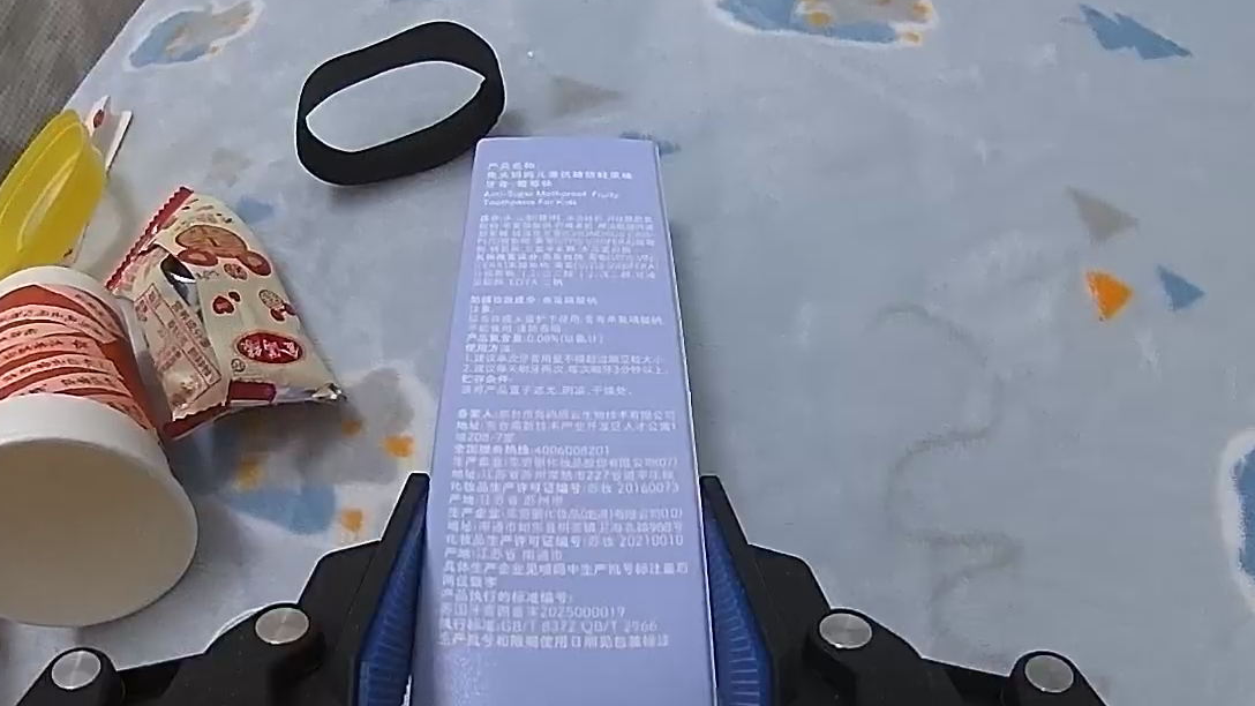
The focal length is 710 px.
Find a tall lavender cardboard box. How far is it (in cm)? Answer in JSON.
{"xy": [560, 696], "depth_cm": 9.0}
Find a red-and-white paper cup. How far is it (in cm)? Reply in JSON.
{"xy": [59, 513], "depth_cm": 12.3}
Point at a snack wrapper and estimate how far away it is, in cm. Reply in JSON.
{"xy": [226, 337], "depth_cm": 15.8}
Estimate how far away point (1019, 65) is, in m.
0.204
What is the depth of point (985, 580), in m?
0.127
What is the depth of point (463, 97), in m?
0.233
